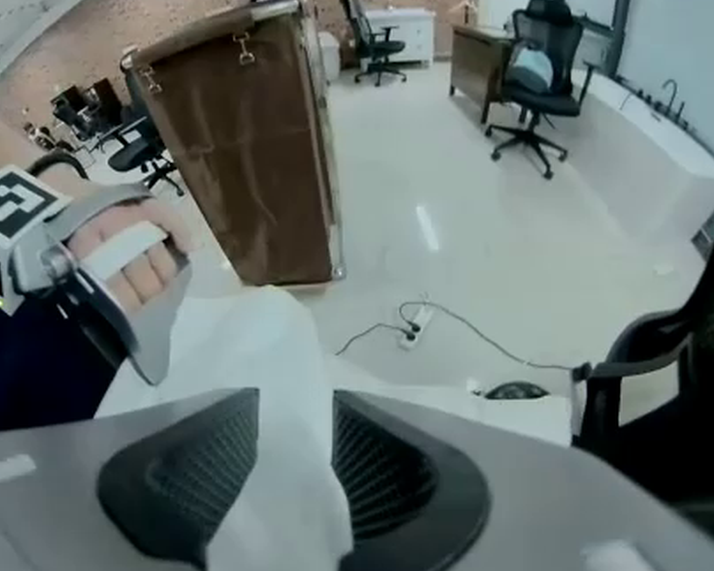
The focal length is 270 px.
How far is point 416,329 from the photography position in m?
1.119

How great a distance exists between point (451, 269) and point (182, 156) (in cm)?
119.4

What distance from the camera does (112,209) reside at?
5.34 inches

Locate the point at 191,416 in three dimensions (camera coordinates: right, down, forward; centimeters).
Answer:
(-5.1, 4.4, 7.1)

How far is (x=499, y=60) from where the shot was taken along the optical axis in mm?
1526

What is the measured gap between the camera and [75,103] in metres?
2.241

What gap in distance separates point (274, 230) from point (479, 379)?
93.7cm

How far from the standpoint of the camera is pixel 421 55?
2.968 m

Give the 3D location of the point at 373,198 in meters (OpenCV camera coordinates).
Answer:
(0.112, -0.520, 1.586)

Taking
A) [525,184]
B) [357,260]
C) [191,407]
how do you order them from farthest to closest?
[525,184]
[357,260]
[191,407]

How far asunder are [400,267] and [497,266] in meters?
0.484

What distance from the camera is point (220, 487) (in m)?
0.077

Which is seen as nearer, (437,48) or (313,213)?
(313,213)

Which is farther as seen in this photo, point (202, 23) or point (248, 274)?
point (248, 274)

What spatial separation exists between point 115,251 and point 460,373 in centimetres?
112.8

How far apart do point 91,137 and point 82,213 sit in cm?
513.2

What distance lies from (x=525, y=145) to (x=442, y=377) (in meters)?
1.973

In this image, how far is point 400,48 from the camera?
8.773 ft

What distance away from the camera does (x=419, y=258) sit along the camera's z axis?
1.331 m

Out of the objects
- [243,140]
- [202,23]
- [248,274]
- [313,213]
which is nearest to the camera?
[202,23]

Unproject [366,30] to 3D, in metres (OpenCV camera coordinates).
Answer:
(0.281, -3.033, 2.473)

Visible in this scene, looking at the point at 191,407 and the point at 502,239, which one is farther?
the point at 502,239

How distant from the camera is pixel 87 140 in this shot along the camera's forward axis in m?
2.506
